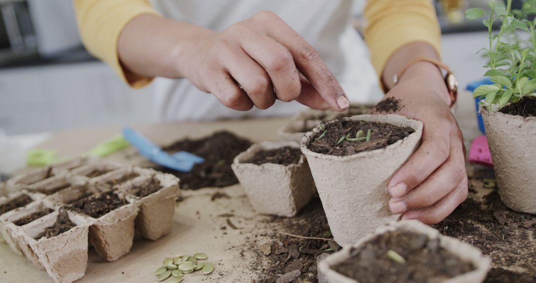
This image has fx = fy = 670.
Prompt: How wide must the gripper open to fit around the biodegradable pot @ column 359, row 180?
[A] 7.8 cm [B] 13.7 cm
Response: A

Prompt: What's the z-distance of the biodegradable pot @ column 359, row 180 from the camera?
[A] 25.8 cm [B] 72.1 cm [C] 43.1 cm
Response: C

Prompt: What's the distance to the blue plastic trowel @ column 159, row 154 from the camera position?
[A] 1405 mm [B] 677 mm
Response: B

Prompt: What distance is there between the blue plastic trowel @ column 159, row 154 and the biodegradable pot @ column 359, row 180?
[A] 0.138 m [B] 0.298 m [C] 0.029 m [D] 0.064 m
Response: B

